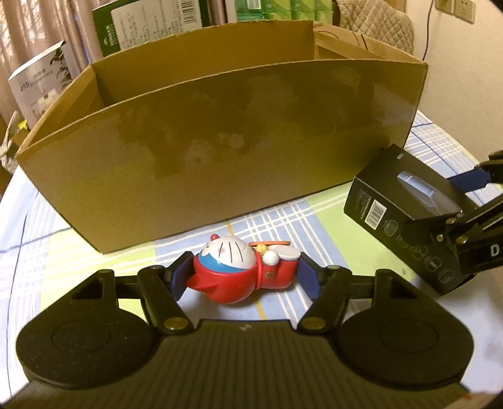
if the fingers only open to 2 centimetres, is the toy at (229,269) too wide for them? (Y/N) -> Y
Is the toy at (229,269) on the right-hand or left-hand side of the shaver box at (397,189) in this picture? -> left
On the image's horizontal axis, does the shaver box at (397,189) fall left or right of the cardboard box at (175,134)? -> right
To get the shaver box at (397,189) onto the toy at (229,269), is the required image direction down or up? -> down
